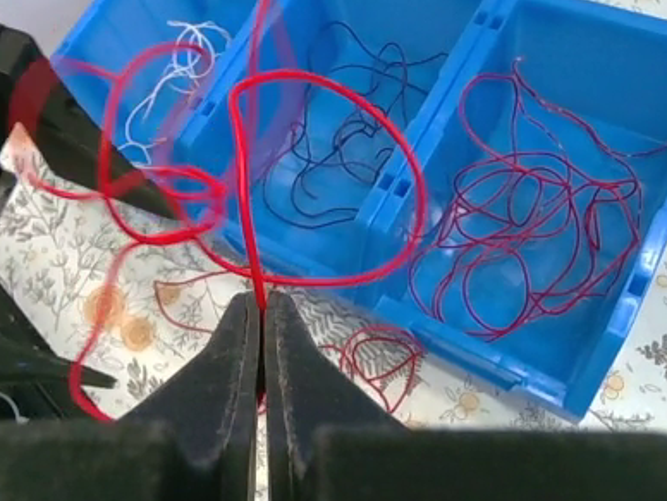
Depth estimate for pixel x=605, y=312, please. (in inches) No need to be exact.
17 inches.
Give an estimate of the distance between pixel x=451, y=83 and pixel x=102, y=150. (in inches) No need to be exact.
9 inches.
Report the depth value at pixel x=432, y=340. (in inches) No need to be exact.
17 inches.
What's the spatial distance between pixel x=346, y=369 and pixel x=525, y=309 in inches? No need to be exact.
5 inches.
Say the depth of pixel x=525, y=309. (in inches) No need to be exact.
19 inches.
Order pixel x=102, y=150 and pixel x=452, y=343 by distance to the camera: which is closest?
Pixel x=102, y=150.
